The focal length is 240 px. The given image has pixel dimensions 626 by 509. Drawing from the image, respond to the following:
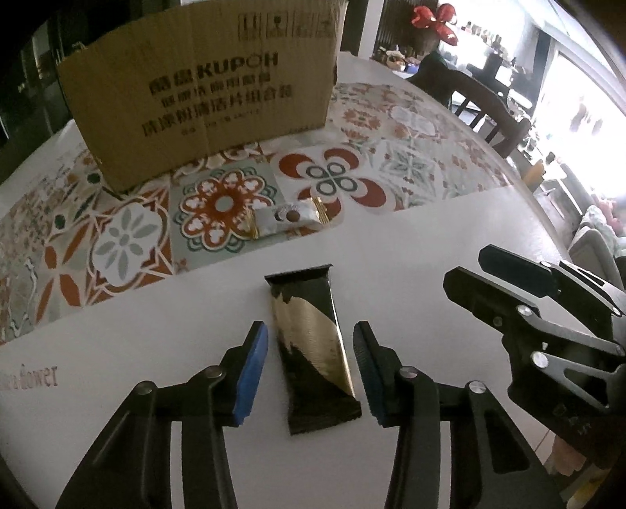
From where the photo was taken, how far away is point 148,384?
0.065m

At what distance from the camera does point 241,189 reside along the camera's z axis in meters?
0.180

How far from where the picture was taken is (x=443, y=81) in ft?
1.424

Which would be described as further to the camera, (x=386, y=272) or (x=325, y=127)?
(x=325, y=127)

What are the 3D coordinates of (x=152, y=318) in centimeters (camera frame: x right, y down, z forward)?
(-10.1, 3.3, 12.8)

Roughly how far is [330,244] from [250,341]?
89 mm

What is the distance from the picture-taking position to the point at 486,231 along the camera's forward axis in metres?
0.189

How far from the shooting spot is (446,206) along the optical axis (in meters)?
0.196

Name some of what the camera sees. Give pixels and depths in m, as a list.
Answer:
- brown cardboard box (204, 102): 0.146 m
- small silver-and-gold snack packet (288, 219): 0.158 m
- patterned table runner (129, 243): 0.150 m
- black-and-gold snack bar (313, 345): 0.120 m
- white counter (430, 243): 0.173 m

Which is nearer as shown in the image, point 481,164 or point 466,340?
point 466,340

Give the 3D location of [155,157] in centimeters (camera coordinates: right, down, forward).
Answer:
(-13.6, -9.6, 16.3)

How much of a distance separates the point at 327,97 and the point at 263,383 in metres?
0.246

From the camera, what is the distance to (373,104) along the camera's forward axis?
28.7 centimetres

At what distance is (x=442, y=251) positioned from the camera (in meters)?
0.171

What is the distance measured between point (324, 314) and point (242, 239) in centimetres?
7.6

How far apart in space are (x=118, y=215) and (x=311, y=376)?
20.6 centimetres

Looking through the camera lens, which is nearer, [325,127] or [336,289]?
[336,289]

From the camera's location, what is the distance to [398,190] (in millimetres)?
197
